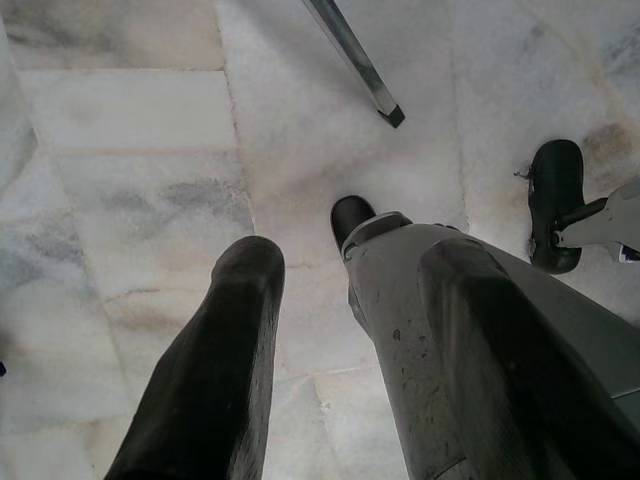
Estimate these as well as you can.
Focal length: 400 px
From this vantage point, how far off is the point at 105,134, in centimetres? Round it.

Roughly 57 cm

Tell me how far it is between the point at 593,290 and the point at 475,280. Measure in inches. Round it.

Roughly 26 in

